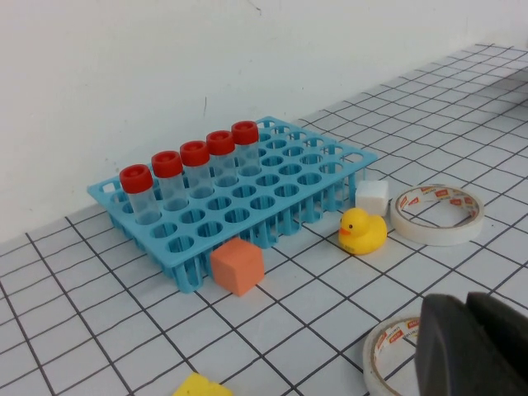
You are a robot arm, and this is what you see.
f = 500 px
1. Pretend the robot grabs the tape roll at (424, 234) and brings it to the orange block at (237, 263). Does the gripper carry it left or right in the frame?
Left.
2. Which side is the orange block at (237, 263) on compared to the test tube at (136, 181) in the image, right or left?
Right.
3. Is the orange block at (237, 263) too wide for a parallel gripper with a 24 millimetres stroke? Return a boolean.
True
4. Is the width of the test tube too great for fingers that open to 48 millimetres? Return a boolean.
False
